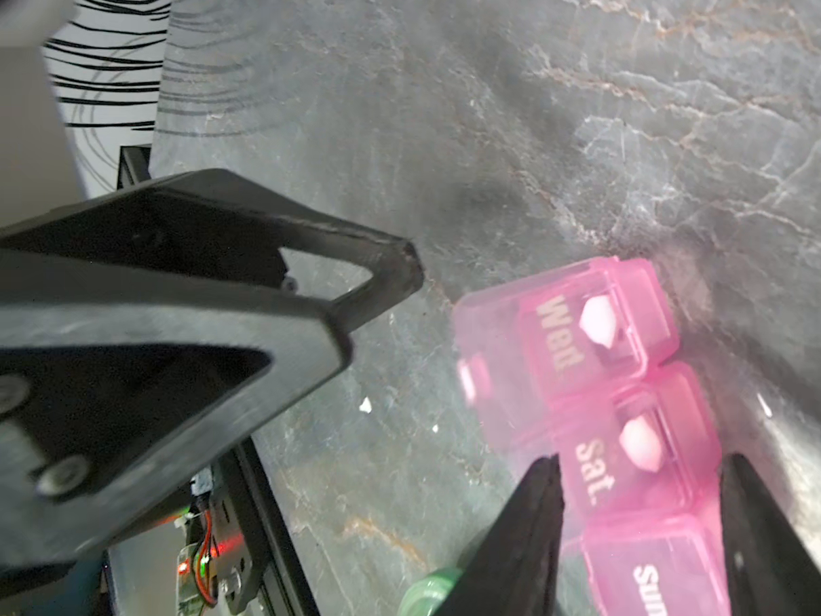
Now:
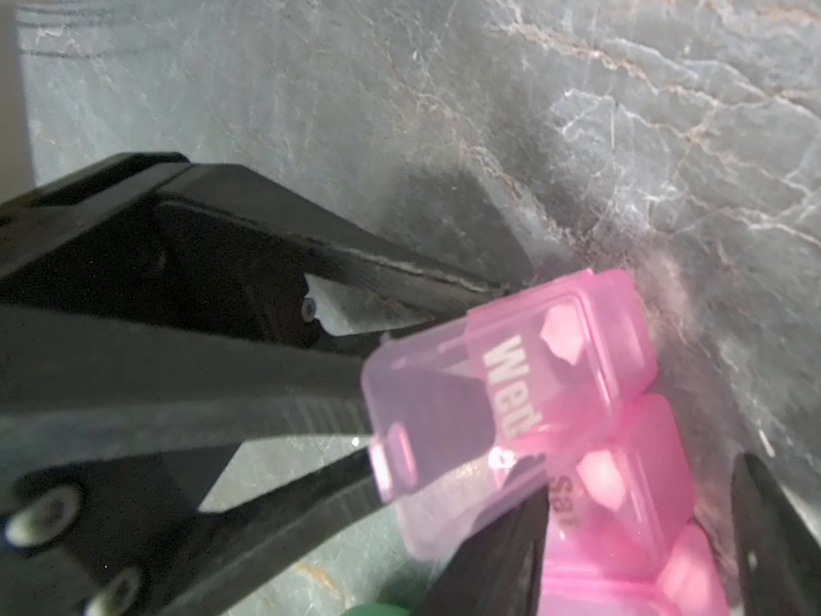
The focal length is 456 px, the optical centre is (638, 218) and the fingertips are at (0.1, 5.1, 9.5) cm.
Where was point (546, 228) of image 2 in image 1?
[576, 232]
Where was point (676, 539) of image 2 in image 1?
[703, 485]
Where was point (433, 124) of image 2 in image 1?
[487, 156]
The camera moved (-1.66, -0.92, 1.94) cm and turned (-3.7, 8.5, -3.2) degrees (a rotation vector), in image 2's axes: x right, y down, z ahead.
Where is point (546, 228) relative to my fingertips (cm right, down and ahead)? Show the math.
In image 1: (576, 232)
Lens distortion: small
Corrected for the turn = (576, 232) rotated by (3.7, -8.5, 3.2) degrees = (505, 197)
Disparity in x = 505 − 546 = -41 px
Pixels from centre = 505 − 638 = -133 px
Depth = (focal length × move right − pixels from centre × move ahead) ÷ disparity = (456 × (-1.66) − (-133) × 1.94) ÷ (-41) = (-756.96 − (-258.02)) ÷ (-41) = -498.94 ÷ (-41) = 12.2 cm
Right of the camera = (x − centre x) × depth ÷ focal length = (546 − 638) × 12.2 ÷ 456 = -2.5 cm
Down from the camera = (y − centre y) × depth ÷ focal length = (228 − 218) × 12.2 ÷ 456 = 0.3 cm
From the fingertips = (right, down, depth) − fingertips = (-2.5, 0.3, 12.2) − (0.1, 5.1, 9.5) = (-2.6, -4.8, 2.7) cm
Would closing now pinch that exact spot? no
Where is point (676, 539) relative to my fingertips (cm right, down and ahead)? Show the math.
In image 1: (703, 485)
Lens distortion: small
Corrected for the turn = (703, 485) rotated by (3.7, -8.5, 3.2) degrees = (620, 446)
Disparity in y = 446 − 539 = -93 px
Pixels from centre = 446 − 218 = 228 px
Depth = (focal length × move down − pixels from centre × move ahead) ÷ disparity = (456 × (-0.92) − 228 × 1.94) ÷ (-93) = (-419.52 − 442.32) ÷ (-93) = -861.84 ÷ (-93) = 9.3 cm
Right of the camera ≈ 0.8 cm
Down from the camera ≈ 6.1 cm
From the fingertips = (right, down, depth) − fingertips = (0.8, 6.1, 9.3) − (0.1, 5.1, 9.5) = (0.7, 1.0, -0.2) cm
Would closing now pinch that exact spot? yes
